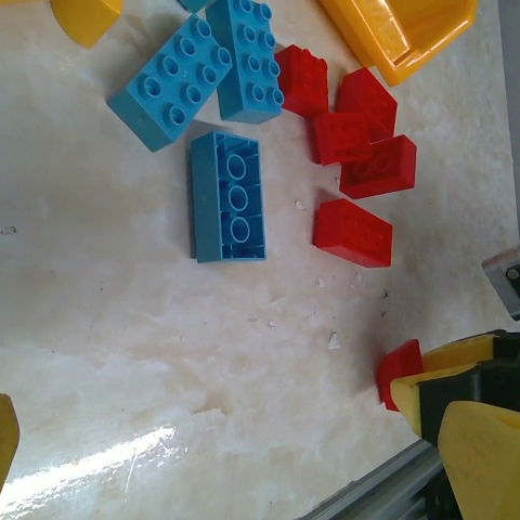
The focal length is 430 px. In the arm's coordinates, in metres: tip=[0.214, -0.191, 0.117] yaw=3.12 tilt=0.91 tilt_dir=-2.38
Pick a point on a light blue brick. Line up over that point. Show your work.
Light blue brick: pixel (250, 98)
Spot straight below the gripper: (50, 373)
Error right in the picture ≈ 0.086 m
Error up in the picture ≈ 0.140 m
Picture right, in the arm's axes = (cos(yaw), sin(yaw)) = (cos(3.12), sin(3.12)) = (-1.000, 0.022)
Picture up, in the arm's axes = (-sin(yaw), cos(yaw)) = (-0.022, -1.000)
Move = error right × picture right + error up × picture up = 0.086 × (-1.000, 0.022) + 0.140 × (-0.022, -1.000) = (-0.089, -0.138) m
Goal = tip + move = (0.214, -0.191) + (-0.089, -0.138) = (0.125, -0.329) m
Distance to move = √((-0.089)² + (-0.138)²) = 0.164 m
Already lined up (within 0.02 m)? 0.164 ≥ 0.02, so no
